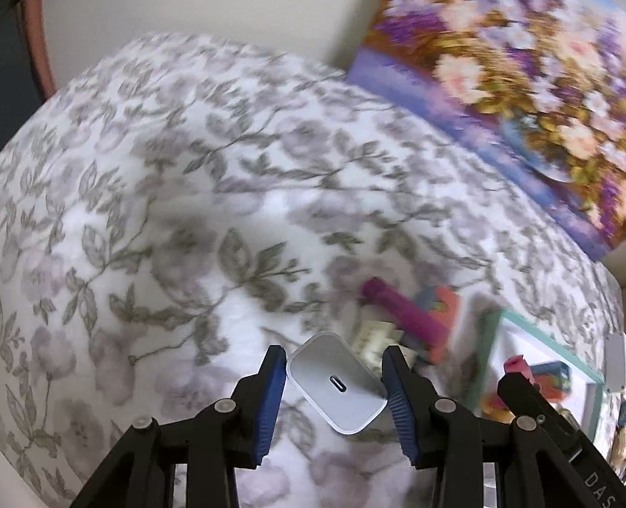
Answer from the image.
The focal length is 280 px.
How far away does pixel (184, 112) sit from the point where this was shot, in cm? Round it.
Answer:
That's 29 cm.
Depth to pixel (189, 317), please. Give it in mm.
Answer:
About 201 mm.
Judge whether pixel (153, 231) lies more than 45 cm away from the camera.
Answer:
No
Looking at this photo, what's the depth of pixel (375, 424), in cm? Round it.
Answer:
Around 19 cm.
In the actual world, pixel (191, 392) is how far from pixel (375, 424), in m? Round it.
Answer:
~0.15 m
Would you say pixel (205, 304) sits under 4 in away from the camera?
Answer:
No
